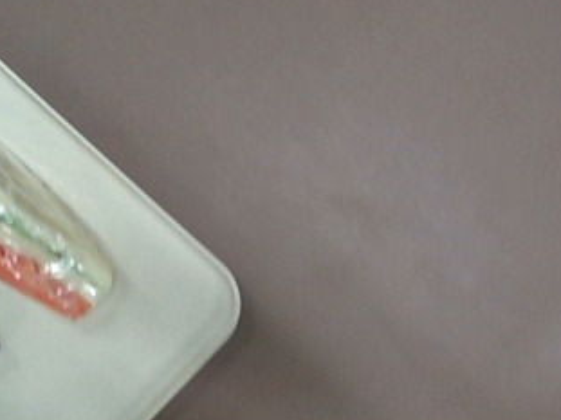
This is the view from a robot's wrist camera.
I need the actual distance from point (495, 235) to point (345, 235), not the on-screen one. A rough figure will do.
10 cm

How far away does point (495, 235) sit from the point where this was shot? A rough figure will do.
47 cm

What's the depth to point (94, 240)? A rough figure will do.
47 cm

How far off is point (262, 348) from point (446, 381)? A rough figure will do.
13 cm

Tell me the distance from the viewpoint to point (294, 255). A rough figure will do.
47 cm

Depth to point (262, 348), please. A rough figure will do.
47 cm

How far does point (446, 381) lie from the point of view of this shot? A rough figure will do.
47 cm

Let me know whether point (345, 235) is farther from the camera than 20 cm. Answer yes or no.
yes

